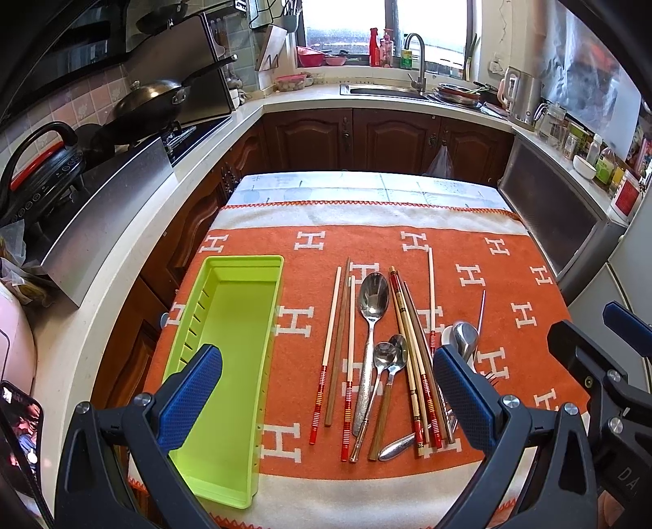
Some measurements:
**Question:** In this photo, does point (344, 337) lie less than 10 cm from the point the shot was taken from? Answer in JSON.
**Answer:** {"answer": false}

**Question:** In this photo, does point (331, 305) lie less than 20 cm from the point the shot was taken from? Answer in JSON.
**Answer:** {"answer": false}

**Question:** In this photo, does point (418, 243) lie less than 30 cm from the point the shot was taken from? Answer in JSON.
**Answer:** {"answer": false}

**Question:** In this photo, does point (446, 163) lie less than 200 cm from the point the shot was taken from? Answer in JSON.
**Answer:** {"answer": true}

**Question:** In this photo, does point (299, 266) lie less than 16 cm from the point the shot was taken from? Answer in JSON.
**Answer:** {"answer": false}

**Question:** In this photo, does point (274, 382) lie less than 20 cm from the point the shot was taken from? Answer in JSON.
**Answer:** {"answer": false}

